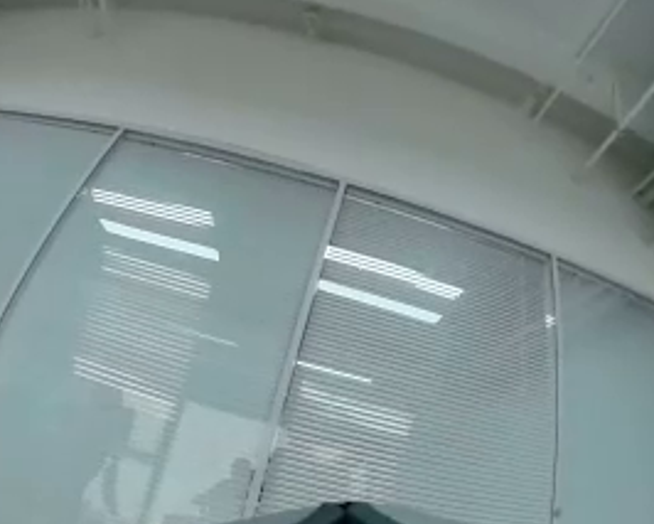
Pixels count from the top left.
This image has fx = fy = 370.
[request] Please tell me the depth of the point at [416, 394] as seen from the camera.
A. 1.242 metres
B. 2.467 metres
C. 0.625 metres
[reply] A
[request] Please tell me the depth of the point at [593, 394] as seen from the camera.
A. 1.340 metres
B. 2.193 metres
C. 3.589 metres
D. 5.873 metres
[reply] A
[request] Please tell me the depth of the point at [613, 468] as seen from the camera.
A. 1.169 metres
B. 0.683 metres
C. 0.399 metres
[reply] A
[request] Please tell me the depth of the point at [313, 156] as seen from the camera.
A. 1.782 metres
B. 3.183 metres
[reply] A
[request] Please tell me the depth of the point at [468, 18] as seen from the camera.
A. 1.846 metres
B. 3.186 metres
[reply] A
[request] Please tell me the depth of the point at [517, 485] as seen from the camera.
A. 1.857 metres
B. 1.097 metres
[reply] B
